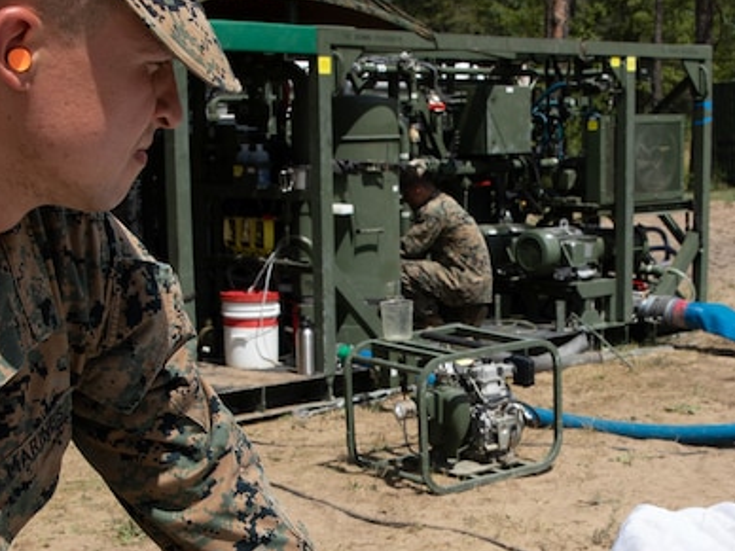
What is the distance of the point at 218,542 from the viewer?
2093 millimetres

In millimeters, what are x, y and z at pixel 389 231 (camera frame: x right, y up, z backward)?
(131, 245, -8549)

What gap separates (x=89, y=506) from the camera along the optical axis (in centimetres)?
648

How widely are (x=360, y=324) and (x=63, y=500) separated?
237 cm

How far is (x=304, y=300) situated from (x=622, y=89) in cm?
290

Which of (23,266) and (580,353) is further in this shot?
(580,353)

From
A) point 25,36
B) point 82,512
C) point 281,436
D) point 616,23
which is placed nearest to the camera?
point 25,36

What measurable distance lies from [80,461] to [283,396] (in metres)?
1.36

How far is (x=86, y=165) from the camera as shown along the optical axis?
5.40 feet

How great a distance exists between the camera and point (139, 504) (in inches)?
83.8

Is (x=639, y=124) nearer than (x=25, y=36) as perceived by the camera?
No

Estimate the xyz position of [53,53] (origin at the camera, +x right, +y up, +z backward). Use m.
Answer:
(-0.33, 0.23, -1.60)

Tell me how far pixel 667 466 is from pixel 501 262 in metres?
3.32

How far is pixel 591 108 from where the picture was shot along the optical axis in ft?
34.4

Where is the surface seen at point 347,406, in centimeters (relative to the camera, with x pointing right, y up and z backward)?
(-9, -62, -688)

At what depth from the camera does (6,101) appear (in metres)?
1.63

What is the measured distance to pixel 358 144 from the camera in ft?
27.3

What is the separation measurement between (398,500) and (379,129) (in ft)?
8.79

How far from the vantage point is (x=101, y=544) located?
232 inches

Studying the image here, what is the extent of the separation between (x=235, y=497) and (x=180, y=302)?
0.30 metres

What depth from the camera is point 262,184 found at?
27.6 feet

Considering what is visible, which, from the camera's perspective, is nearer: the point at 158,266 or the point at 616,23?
the point at 158,266

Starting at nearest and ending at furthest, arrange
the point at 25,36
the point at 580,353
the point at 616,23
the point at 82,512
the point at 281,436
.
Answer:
the point at 25,36, the point at 82,512, the point at 281,436, the point at 580,353, the point at 616,23
